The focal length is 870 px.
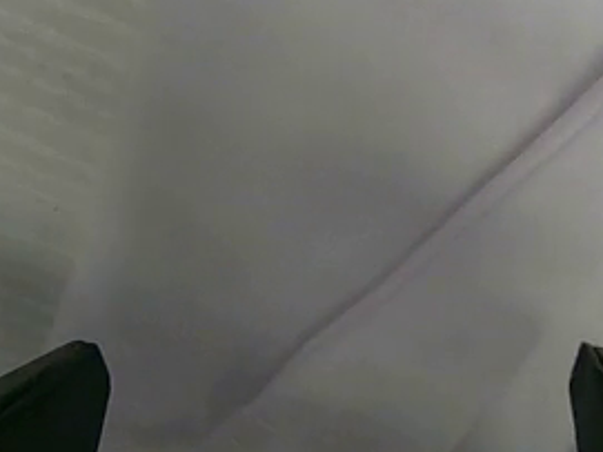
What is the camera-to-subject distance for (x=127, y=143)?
160mm

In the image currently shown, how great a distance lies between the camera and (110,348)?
6.88 inches

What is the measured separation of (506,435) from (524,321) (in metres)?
0.03

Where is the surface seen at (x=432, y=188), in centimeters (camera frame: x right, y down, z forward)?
(2.5, -0.7, 16.4)

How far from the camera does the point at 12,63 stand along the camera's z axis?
6.10 inches

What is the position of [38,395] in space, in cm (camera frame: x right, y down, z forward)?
(-3.6, 2.4, 12.4)

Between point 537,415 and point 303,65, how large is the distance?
0.09 meters

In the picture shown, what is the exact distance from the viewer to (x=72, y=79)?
0.16 meters

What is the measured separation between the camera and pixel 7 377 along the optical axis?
127 mm

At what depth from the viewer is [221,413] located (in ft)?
0.59

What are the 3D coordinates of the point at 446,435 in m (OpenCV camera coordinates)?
(0.031, 0.045, 0.183)

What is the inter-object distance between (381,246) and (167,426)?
0.06m

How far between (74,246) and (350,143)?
55mm

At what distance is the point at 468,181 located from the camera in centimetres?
16.3

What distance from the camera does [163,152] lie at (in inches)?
6.33

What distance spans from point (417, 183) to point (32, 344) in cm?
8.1

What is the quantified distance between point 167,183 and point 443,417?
2.95 inches

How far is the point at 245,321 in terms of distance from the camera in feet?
0.57

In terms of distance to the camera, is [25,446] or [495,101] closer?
[25,446]

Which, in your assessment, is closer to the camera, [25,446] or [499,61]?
[25,446]
